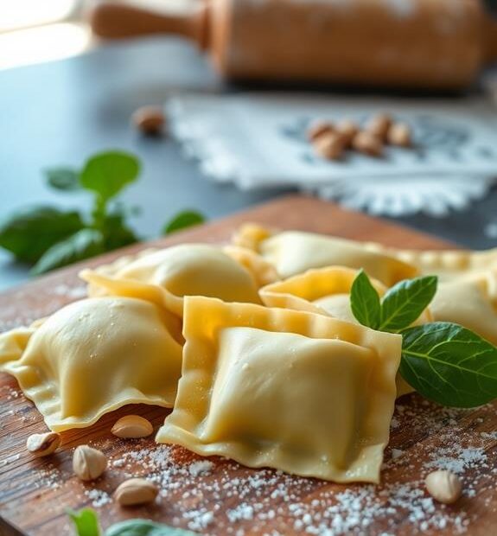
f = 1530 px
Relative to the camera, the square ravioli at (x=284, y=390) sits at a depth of 423 mm.
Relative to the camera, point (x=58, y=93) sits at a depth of 775 mm.
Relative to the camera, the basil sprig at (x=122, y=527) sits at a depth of 375 mm.
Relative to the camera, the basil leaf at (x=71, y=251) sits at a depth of 570 mm.
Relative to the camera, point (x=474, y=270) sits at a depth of 536 mm.
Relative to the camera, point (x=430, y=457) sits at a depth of 429 mm.
